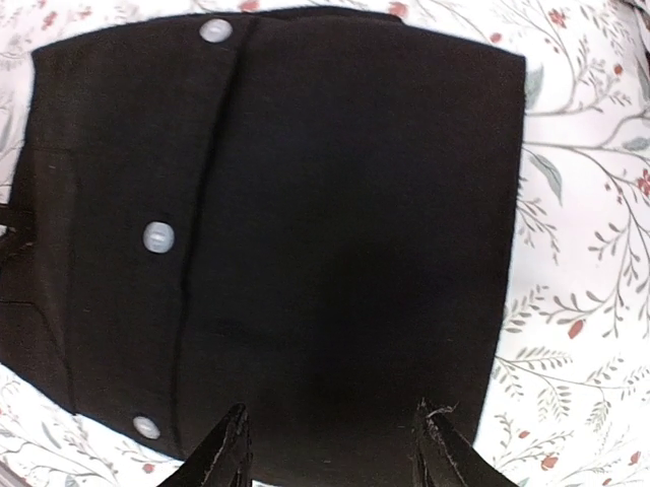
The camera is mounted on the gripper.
Q: To line up the gripper with the pale button at (215, 30), which way, right or left, should the pale button at (215, 30) be moved in the camera's view?
A: Right
Q: I want to add a text label beside the pale button at (215, 30) on its side facing the gripper. Should it go to the right or left of the pale button at (215, 30)?
A: Right
